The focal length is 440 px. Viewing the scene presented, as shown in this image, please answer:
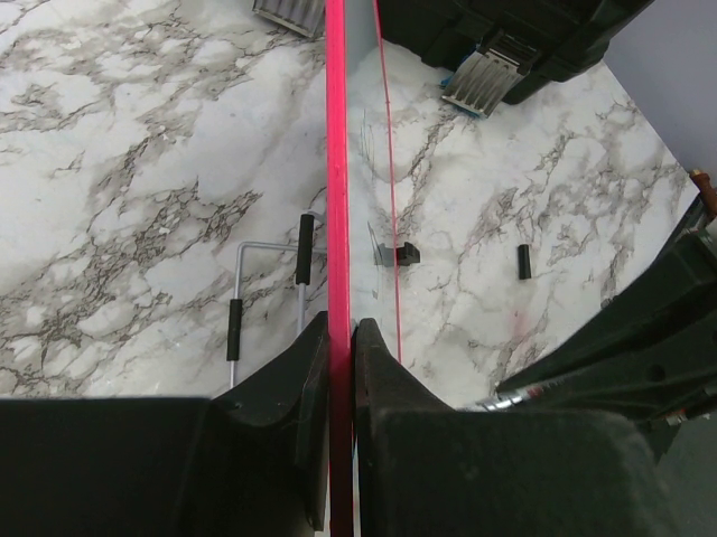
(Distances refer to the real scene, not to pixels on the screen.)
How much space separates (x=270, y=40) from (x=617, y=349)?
421 mm

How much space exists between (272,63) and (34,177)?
0.239 m

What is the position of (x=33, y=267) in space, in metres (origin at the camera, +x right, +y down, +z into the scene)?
(-0.250, -0.005, 0.330)

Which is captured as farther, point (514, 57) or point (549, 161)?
point (549, 161)

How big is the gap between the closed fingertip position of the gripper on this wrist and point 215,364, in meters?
0.250

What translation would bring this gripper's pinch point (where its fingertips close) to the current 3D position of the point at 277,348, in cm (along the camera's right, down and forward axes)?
(-6.8, 4.7, 23.6)

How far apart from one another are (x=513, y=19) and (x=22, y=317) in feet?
1.609

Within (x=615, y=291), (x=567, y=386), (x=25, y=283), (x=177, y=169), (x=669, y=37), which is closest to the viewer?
(x=567, y=386)

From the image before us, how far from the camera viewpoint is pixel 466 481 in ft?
0.104

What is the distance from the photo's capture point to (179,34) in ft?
1.350

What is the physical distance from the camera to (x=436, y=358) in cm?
44.2

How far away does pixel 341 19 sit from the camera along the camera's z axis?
13.9cm

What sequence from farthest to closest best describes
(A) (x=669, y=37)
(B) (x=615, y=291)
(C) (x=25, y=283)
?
(A) (x=669, y=37), (B) (x=615, y=291), (C) (x=25, y=283)

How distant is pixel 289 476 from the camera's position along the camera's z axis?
68mm

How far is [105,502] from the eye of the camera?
1.20 inches

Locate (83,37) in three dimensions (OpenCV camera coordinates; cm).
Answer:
(-24.2, -20.6, 37.8)

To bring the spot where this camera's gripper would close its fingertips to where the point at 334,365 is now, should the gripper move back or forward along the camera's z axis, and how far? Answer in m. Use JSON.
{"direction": "back", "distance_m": 0.034}

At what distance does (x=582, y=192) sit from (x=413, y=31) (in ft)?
0.972

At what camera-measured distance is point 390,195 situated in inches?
17.91

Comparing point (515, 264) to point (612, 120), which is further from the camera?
point (612, 120)

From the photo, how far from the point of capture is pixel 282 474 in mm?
63

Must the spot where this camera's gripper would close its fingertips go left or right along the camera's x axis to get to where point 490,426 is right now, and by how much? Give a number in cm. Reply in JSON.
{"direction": "right", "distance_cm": 1.6}

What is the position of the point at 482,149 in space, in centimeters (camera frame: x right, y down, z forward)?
(14.4, -14.8, 52.1)

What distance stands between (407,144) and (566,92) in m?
0.283

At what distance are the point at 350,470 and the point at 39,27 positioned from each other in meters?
0.454

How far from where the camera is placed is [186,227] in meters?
0.378

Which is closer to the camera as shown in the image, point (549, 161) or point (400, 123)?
point (400, 123)
